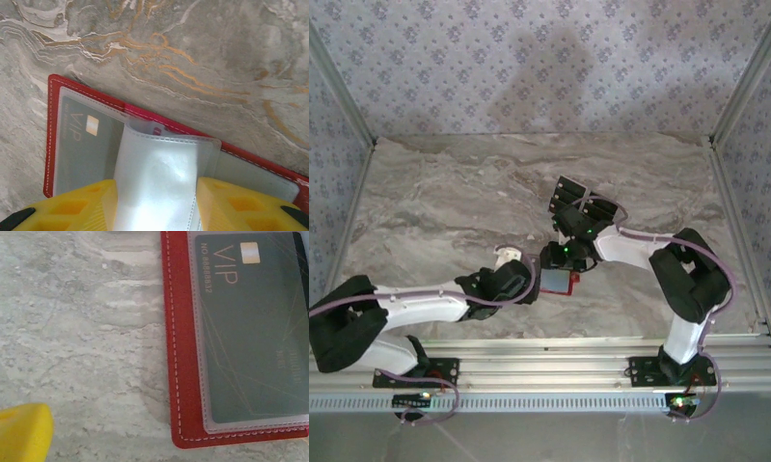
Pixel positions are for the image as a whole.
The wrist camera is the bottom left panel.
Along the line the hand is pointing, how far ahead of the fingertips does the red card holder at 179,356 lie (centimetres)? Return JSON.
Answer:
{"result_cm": 3.7}
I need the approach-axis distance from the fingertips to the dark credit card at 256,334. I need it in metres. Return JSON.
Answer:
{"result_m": 0.041}
